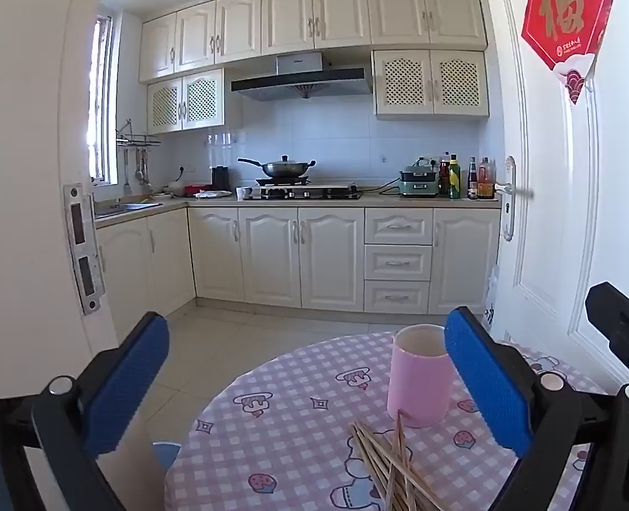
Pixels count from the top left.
Q: Verify: the round table near column 284, row 500 has smaller depth from the camera than the pink cup near column 419, row 374. Reply YES or NO.
A: YES
Q: Verify: the surface at column 358, row 239 has smaller depth from the camera than the surface at column 510, row 60. Reply YES or NO.
A: NO
Q: Depth estimate for the surface at column 250, row 242, please. Reply in plain English.
A: 2.19 m.
Q: please estimate depth for the surface at column 330, row 276
Reply in plain English.
A: Roughly 2.12 m from the viewpoint.
